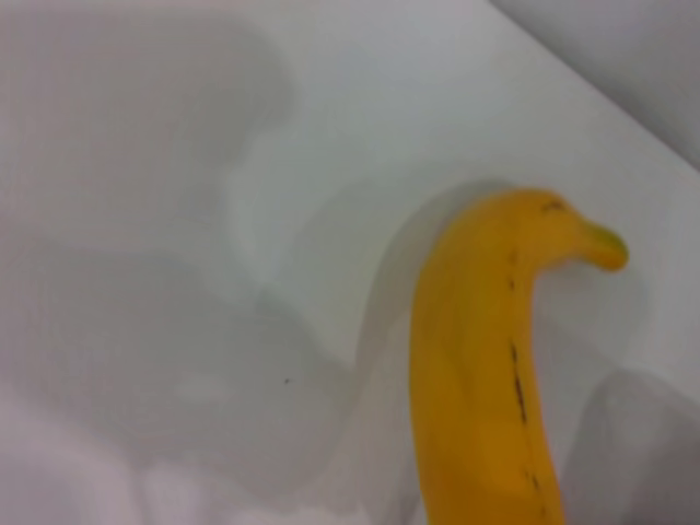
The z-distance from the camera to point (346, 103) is 257mm.
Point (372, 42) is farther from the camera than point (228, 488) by 48mm.
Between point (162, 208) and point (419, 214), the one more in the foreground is point (162, 208).
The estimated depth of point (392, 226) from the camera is 260mm.
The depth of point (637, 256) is 323mm.
